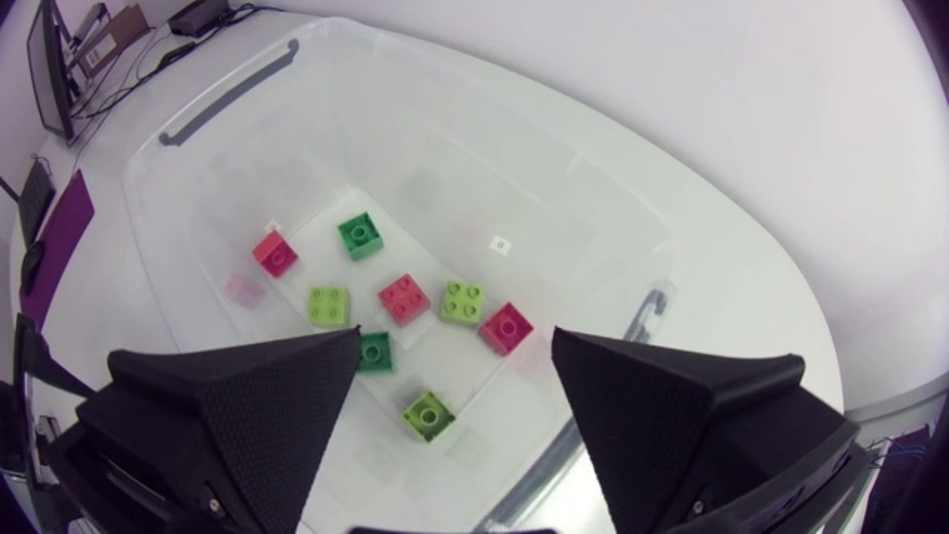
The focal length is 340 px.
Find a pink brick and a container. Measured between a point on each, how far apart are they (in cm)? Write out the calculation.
Pink brick: at (404, 297), depth ~ 27.1 cm
Container: at (347, 128), depth ~ 26.5 cm
Offset across the image ~ 15.2 cm
Depth offset = 27.1 - 26.5 = 0.6 cm
Total distance = sqrt(offset across the image**2 + depth offset**2) = sqrt(15.2**2 + 0.6**2) = 15.2 cm
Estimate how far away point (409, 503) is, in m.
0.216
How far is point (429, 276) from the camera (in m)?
0.302
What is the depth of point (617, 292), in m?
0.159
